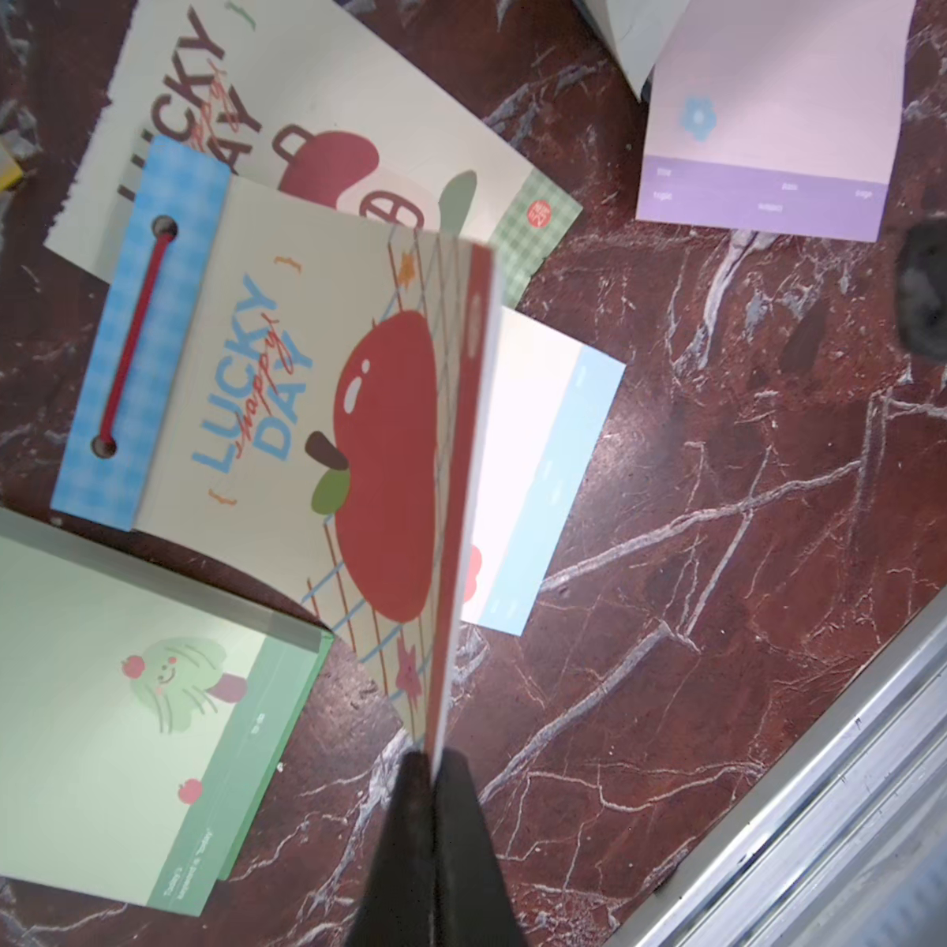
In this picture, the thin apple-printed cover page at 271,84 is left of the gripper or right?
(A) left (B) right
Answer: A
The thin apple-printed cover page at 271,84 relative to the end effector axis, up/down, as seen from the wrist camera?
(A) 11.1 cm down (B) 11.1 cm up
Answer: B
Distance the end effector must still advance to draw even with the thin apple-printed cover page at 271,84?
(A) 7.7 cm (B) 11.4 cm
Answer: B
